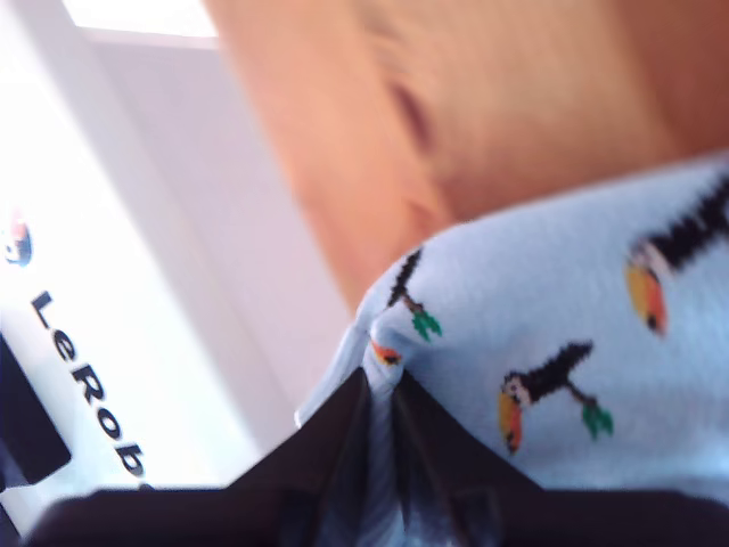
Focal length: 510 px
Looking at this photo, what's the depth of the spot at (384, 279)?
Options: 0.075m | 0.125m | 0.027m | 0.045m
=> 0.125m
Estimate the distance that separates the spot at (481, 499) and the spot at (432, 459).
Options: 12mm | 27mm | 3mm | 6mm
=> 27mm
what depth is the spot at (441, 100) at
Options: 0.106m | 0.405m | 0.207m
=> 0.106m
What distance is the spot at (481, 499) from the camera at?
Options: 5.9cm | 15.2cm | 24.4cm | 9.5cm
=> 5.9cm
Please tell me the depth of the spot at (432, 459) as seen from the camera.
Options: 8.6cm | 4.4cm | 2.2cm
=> 8.6cm
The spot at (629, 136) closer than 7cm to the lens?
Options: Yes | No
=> No
